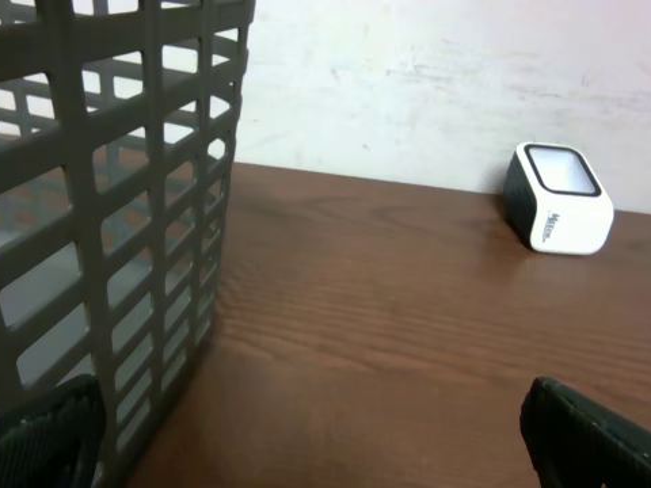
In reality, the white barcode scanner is 0.12 metres wide.
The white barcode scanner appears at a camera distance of 0.45 metres.
